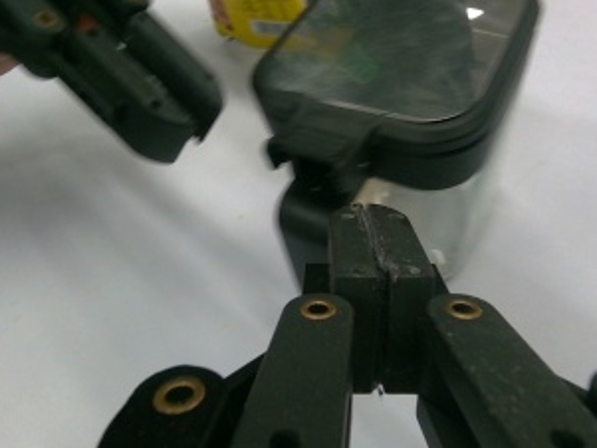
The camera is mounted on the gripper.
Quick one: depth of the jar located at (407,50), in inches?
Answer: about 4.6 inches
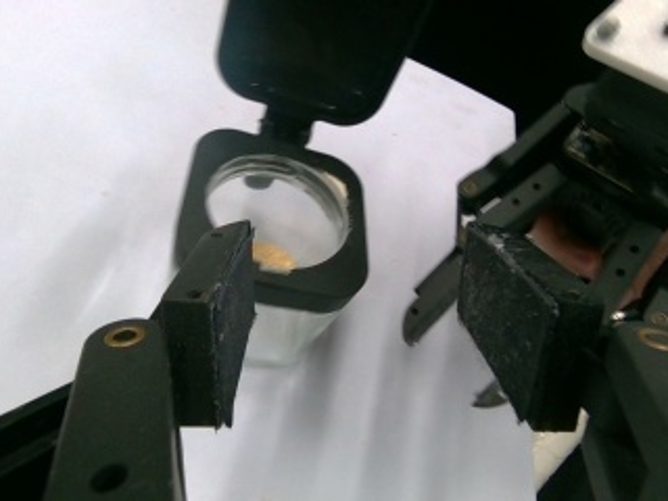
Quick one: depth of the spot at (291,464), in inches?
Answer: about 8.1 inches
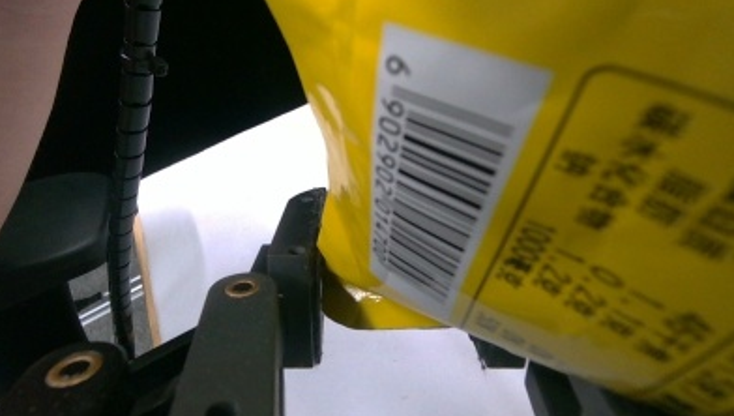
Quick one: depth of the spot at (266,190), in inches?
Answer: about 12.1 inches
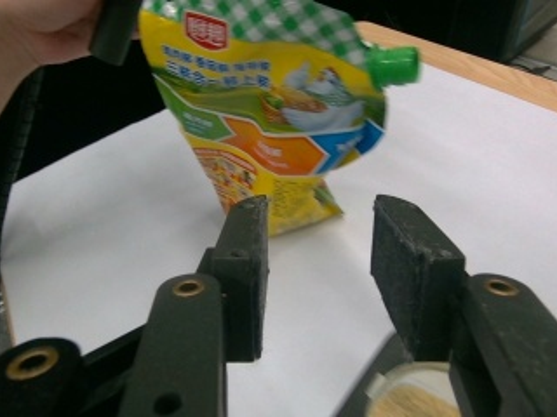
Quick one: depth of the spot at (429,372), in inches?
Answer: about 9.0 inches
